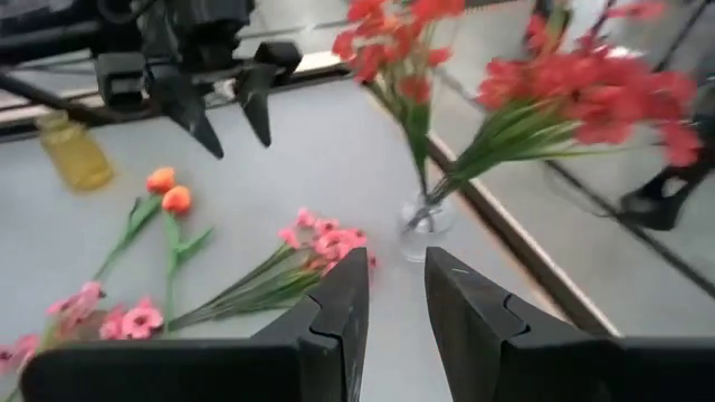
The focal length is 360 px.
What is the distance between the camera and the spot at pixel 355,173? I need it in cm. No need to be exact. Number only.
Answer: 61
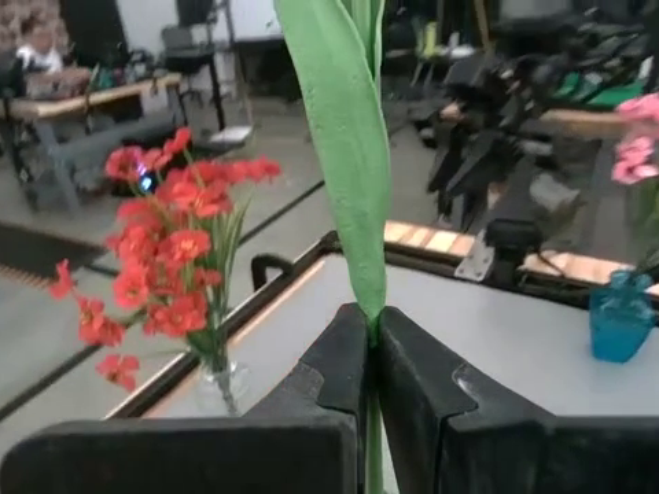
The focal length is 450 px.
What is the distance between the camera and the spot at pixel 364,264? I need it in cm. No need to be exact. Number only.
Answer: 10
